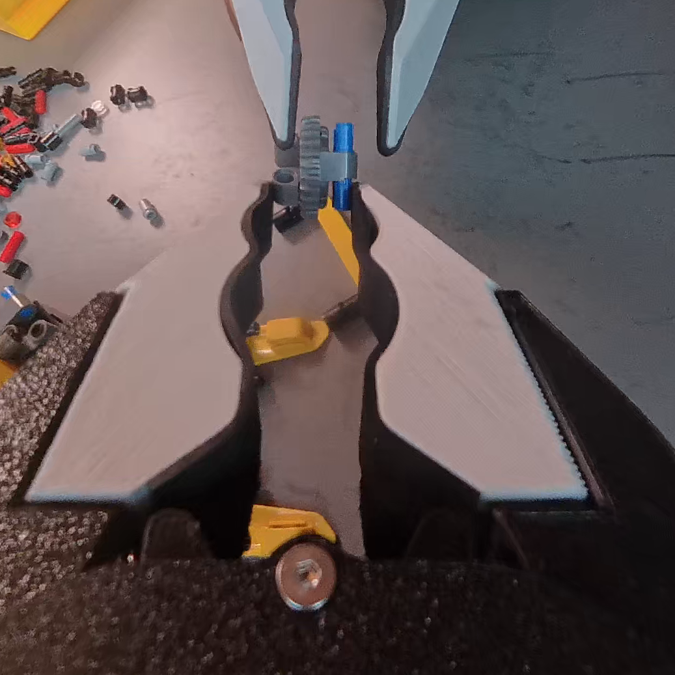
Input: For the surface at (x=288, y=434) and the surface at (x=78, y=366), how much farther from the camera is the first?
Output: ~10.0cm
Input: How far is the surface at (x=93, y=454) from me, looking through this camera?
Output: ~7.0cm
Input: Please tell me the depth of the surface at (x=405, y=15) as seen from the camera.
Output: ~12.5cm
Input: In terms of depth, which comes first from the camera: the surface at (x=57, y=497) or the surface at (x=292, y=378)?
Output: the surface at (x=57, y=497)
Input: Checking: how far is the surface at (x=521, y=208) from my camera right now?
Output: ~18.1cm
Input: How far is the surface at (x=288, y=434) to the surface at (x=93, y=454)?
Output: ~11.2cm
